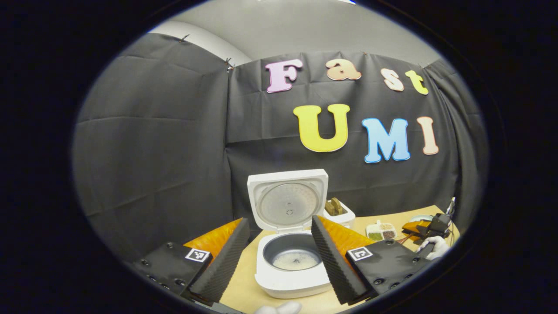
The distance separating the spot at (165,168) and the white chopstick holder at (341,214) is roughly 36.9 inches.
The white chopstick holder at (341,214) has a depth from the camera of 21.7 inches.
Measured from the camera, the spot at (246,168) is 39.5 inches away.
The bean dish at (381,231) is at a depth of 18.6 inches.
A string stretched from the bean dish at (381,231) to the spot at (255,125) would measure 43.7 inches.
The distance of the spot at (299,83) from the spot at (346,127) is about 19.9 inches.
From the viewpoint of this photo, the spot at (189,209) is 26.1 inches away.
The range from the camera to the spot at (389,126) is 27.5 inches.
